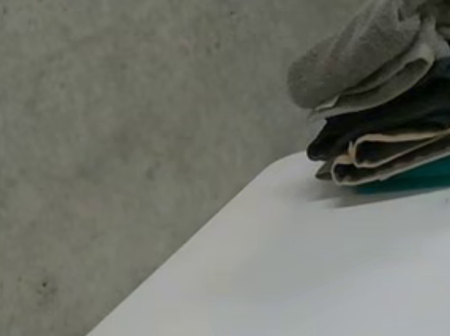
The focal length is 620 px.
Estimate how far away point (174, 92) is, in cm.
89.2
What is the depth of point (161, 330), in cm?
63.1
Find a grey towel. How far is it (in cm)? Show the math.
Position in the image: (430, 5)
Endpoints: (363, 6), (420, 76)
Size in the image = sqrt((420 - 363)**2 + (76 - 6)**2) = 90 px
Physical size ~ 9.0 cm
Distance = focal length * physical size / size in the image = 620 * 9.0 / 90 = 62.0 cm
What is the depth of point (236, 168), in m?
0.958
